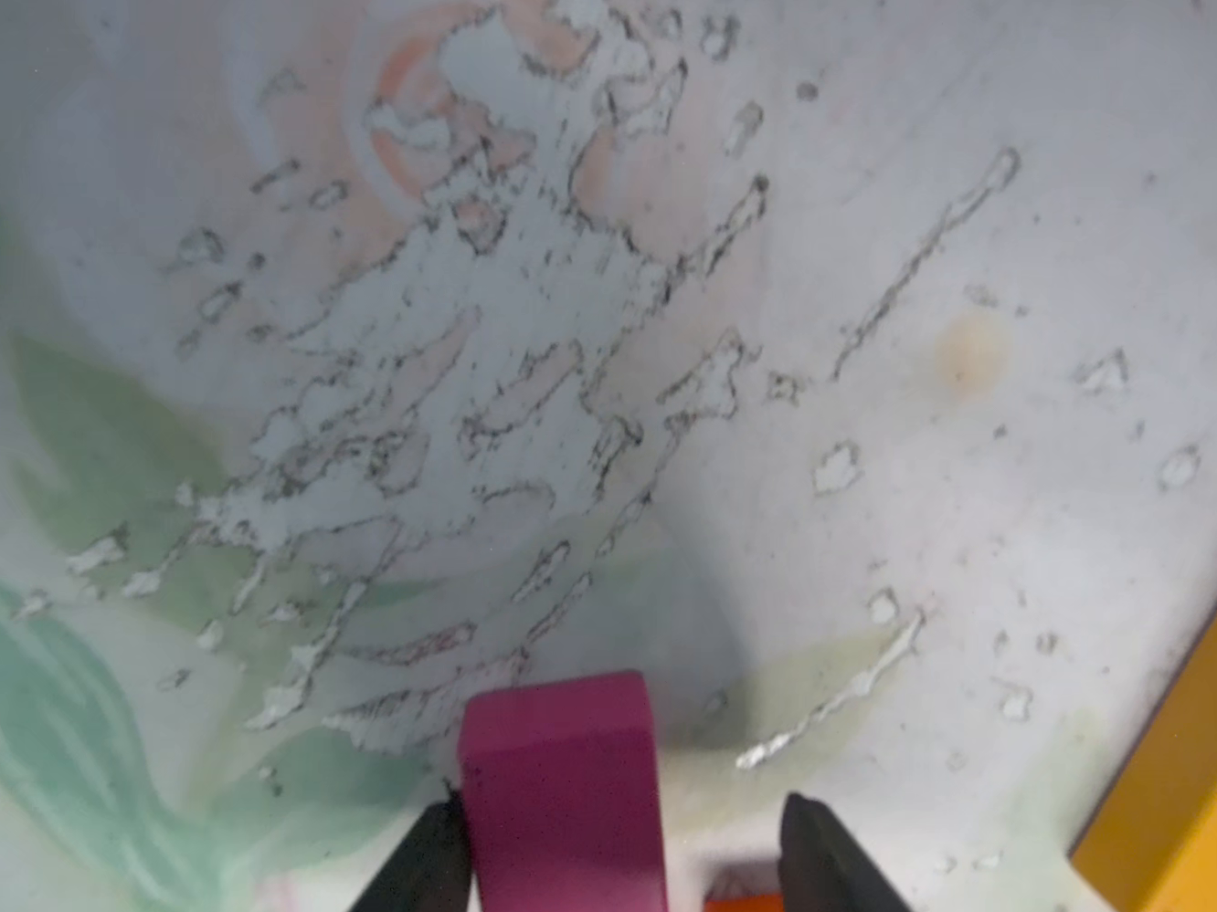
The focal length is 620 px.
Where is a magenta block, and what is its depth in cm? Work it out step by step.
Position in the image: (560, 791)
Endpoints: (469, 836), (660, 820)
Apparent size = √((660 - 469)² + (836 - 820)²) = 192 px
Real size ≈ 2.7 cm
Depth = focal length · real size / apparent size = 620 · 2.7 / 192 = 8.7 cm
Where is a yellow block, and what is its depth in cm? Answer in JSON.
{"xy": [1163, 843], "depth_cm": 10.8}
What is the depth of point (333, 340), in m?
0.086
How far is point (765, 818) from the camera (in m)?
0.110
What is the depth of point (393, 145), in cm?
8.2
